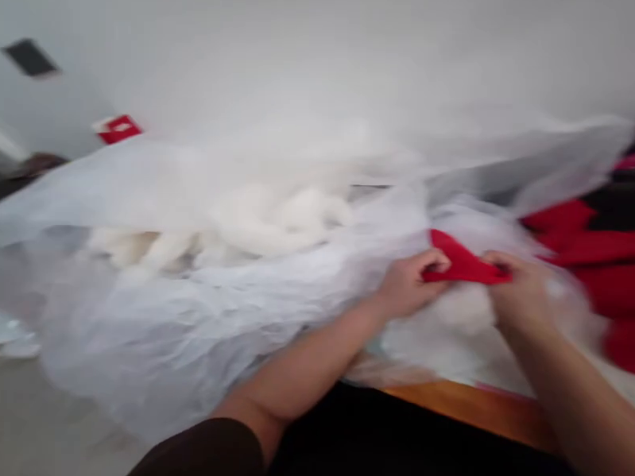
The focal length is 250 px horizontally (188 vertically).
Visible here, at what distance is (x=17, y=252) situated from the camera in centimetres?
37.6

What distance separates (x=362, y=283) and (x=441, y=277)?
0.313ft

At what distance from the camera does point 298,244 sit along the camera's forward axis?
1.211 ft

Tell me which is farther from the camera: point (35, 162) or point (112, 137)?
point (35, 162)

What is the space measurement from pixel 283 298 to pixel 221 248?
0.164m

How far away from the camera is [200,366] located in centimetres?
33.2

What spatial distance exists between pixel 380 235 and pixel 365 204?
0.271ft

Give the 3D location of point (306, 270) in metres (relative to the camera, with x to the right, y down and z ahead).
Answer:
(-0.017, 0.058, 0.346)

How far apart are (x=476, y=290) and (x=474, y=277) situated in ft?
0.061

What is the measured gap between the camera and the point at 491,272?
0.309 meters

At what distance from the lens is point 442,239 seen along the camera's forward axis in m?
0.371

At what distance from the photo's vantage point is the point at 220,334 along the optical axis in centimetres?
34.6

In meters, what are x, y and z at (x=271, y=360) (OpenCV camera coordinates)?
(-0.065, 0.224, 0.348)

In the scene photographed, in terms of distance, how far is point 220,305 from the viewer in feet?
1.193

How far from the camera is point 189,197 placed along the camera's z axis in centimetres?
43.1

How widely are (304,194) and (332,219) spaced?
0.216 ft

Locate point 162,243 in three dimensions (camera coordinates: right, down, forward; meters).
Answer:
(-0.276, 0.014, 0.411)

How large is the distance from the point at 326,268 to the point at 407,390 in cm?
20.4

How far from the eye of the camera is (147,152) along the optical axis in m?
0.421
